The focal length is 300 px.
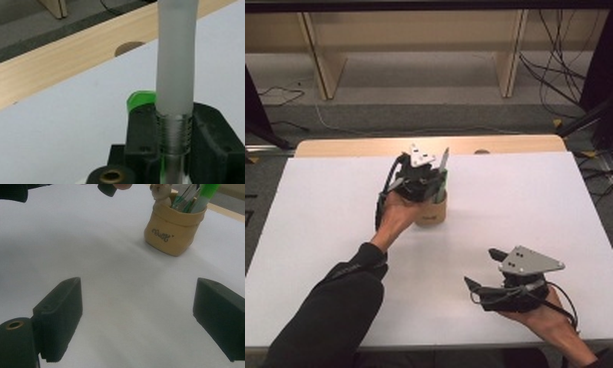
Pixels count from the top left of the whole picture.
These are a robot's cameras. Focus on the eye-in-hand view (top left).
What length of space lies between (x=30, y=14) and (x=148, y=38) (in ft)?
4.954

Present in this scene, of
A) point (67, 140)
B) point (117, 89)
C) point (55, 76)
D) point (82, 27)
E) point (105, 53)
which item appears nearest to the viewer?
point (67, 140)

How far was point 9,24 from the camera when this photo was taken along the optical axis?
1.691 metres

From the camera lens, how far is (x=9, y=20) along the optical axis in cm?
172.2

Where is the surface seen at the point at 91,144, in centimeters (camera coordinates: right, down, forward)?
(-2.6, 4.4, 25.7)

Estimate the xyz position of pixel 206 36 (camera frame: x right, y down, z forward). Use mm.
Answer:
(102, -66, 360)

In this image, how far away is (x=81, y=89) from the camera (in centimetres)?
30.6

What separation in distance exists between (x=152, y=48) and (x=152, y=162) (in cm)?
28.6

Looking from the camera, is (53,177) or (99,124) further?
(99,124)

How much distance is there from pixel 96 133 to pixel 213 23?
0.219 meters

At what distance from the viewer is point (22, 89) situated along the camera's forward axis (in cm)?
34.0

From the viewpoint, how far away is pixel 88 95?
0.300m

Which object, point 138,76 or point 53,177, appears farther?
point 138,76

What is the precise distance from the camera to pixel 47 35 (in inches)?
63.18

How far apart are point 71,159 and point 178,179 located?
0.551ft

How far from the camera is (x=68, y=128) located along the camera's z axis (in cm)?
27.1

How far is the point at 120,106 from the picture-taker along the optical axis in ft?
0.940
